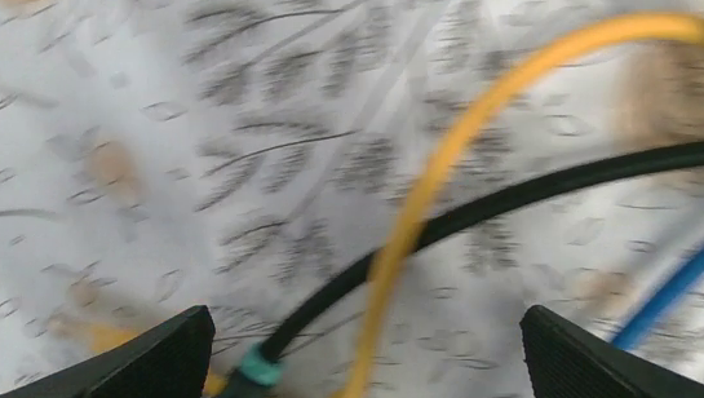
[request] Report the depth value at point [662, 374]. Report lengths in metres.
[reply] 0.092
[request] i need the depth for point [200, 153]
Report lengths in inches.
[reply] 6.2
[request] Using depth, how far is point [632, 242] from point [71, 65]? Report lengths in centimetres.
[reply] 15.9
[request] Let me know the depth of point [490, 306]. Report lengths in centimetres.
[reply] 15.0
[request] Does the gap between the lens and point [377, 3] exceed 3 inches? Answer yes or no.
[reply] yes
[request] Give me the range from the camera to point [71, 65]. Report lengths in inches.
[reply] 6.3
